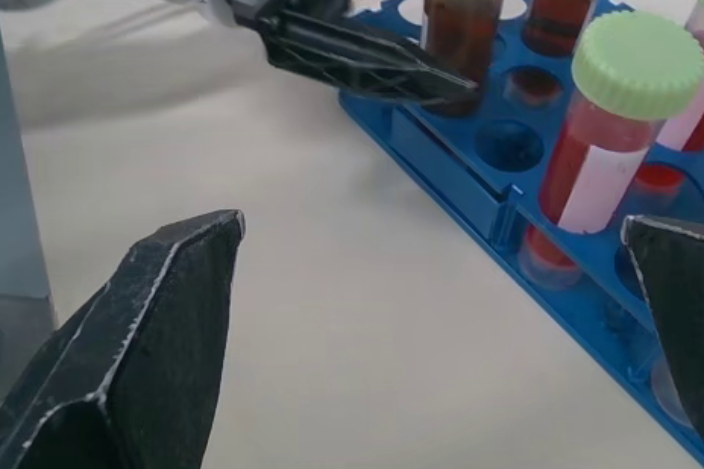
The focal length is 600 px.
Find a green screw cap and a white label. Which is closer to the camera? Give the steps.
Green screw cap: pixel (636, 66), depth: about 16.3 cm
White label: pixel (606, 173), depth: about 19.0 cm
Depths: 16.3 < 19.0
Closer to the camera: green screw cap
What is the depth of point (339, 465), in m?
0.205
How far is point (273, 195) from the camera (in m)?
0.271
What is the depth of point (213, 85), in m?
0.310
